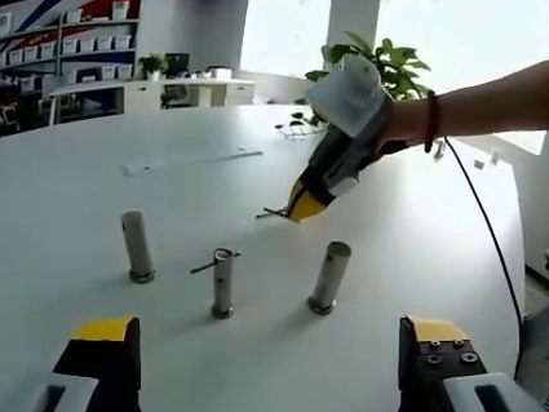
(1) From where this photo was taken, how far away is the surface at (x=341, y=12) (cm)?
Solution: 244.1 centimeters
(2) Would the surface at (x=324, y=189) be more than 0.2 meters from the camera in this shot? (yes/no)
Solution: Yes
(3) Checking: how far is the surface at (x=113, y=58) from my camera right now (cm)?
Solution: 377.2 centimeters
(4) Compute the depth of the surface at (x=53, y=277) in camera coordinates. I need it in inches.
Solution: 7.7 inches
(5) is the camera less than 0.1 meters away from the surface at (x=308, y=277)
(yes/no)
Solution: No
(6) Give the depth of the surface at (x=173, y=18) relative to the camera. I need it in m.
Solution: 4.219 meters
